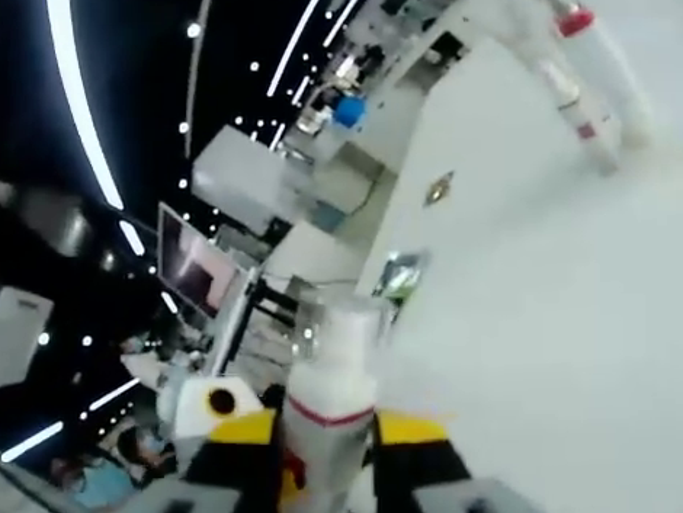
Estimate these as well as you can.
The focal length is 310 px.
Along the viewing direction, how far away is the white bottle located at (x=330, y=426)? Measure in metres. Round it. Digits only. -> 0.1
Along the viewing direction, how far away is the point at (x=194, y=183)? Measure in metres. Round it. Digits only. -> 4.6
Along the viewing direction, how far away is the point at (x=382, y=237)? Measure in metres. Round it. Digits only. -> 0.6
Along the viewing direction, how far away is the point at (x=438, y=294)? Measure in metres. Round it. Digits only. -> 0.4
